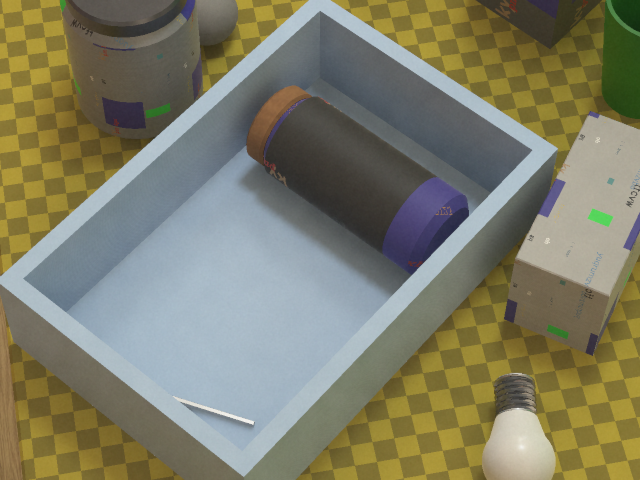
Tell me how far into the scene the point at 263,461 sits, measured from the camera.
~997 mm

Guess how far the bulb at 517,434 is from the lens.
~1037 mm

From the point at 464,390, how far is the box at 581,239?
~121 mm

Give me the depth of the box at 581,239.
~1073 mm

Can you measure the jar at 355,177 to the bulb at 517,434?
~197 mm

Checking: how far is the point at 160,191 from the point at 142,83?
~73 mm

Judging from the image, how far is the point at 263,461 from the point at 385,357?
~116 mm

